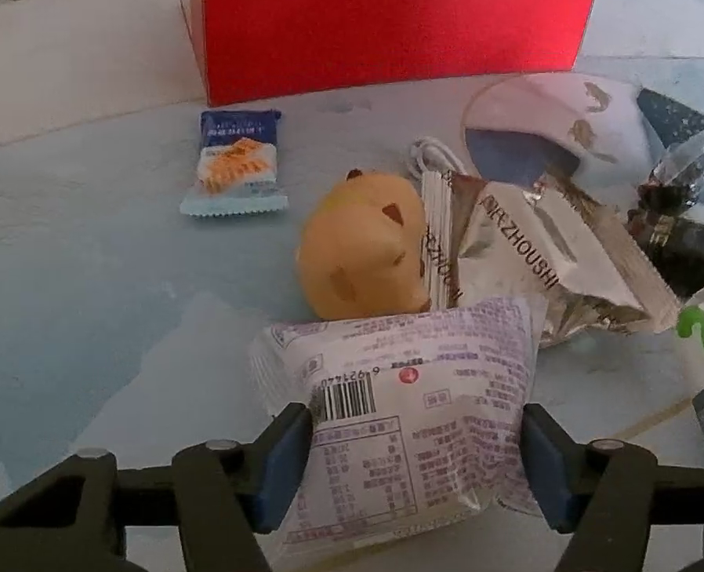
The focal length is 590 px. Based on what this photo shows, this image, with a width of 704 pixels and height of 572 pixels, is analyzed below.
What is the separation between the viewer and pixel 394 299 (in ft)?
0.66

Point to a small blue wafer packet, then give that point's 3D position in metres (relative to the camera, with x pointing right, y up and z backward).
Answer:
(237, 165), at (-0.056, 0.058, -0.278)

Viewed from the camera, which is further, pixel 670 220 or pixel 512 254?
pixel 670 220

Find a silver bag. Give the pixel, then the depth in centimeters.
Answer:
(538, 256), 22.3 centimeters

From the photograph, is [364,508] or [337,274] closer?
[364,508]

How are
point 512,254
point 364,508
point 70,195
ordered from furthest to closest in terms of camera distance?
point 70,195
point 512,254
point 364,508

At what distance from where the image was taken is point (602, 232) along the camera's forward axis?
232 mm

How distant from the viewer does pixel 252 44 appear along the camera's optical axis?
12.60 inches

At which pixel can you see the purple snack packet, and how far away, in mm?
[405,420], 134 mm

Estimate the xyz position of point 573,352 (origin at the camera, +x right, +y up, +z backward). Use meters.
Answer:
(0.090, -0.028, -0.226)

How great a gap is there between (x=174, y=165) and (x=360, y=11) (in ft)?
0.47

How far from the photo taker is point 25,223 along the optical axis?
0.27m

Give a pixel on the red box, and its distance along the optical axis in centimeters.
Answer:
[390,12], 33.2 centimeters

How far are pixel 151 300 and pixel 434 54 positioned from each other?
24.7 centimetres

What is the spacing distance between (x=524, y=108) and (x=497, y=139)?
0.159 ft

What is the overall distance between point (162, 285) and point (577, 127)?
0.27 meters

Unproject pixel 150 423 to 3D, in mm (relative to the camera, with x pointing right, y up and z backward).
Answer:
(-73, -49, -198)

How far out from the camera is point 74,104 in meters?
0.34

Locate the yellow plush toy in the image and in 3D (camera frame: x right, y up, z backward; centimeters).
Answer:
(366, 248), at (0.5, 1.3, -19.7)

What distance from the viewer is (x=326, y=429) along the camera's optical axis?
0.446ft

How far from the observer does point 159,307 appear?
9.27 inches

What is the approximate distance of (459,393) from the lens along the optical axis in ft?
0.44
